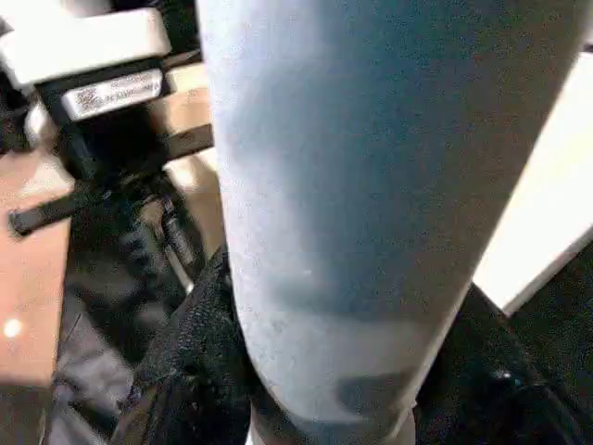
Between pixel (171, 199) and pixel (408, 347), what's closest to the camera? pixel (408, 347)
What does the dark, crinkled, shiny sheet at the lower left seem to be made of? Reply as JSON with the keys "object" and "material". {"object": "dark crinkled sheet", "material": "plastic or coated fabric"}
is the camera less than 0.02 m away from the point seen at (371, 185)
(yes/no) no
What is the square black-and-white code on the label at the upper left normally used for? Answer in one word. Scanning
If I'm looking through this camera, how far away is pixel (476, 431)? ~0.068 m
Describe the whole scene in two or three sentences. A large, smooth, pale grey-blue object that narrows toward the bottom fills the middle of the view, very close to the camera. Dark, textured shapes sit on either side of its lower end. Behind it on the left is a blurry black and white device with a label, and a bright white surface shows on the right.
